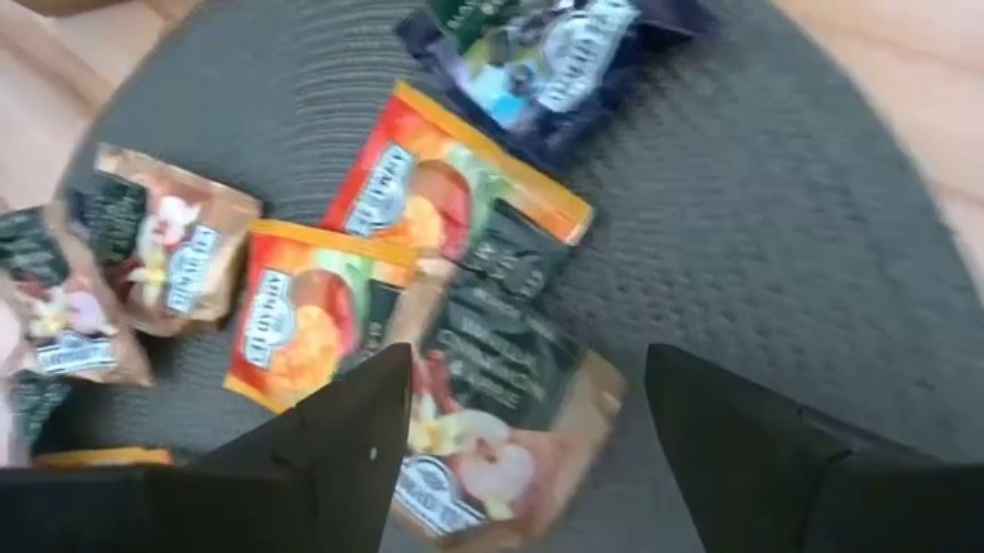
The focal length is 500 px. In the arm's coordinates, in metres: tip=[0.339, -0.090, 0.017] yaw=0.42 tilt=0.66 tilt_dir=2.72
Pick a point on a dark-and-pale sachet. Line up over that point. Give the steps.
Dark-and-pale sachet: pixel (500, 361)
Where the gripper would land: (557, 361)
Gap right in the image ~ -0.014 m
Gap up in the image ~ 0.000 m
Image right, in the arm's axes = (cos(yaw), sin(yaw)) = (cos(0.42), sin(0.42)) = (0.913, 0.408)
Image up, in the arm's axes = (-sin(yaw), cos(yaw)) = (-0.408, 0.913)
Move = gap right * image right + gap up * image up = -0.014 * (0.913, 0.408) + 0.000 * (-0.408, 0.913) = (-0.013, -0.006) m
Goal = tip + move = (0.339, -0.090) + (-0.013, -0.006) = (0.326, -0.096) m
Distance to move = sqrt((-0.013)**2 + (-0.006)**2) = 0.014 m
Lined up to begin with (within 0.02 m)? 0.014 < 0.02, so yes
